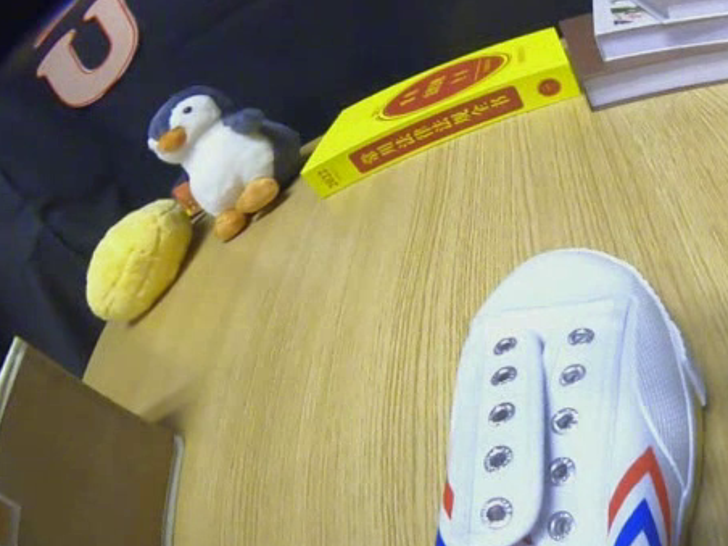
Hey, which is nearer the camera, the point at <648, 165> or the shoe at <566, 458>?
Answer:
shoe at <566, 458>
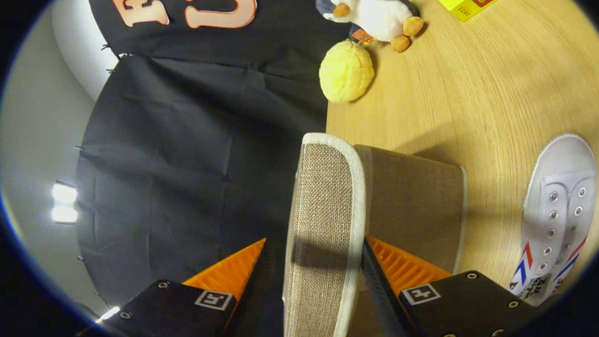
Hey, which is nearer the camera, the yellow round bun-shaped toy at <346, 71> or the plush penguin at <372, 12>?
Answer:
plush penguin
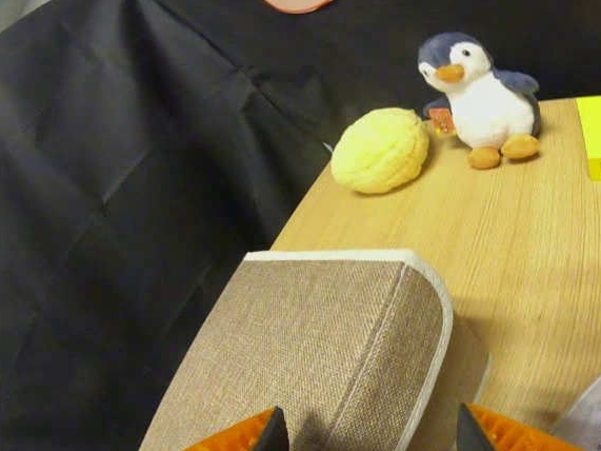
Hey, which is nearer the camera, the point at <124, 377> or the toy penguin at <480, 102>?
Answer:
toy penguin at <480, 102>
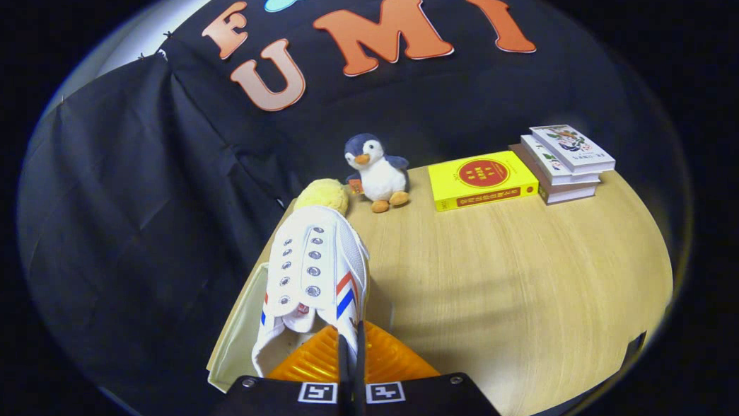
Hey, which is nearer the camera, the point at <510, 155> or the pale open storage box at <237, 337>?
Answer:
pale open storage box at <237, 337>
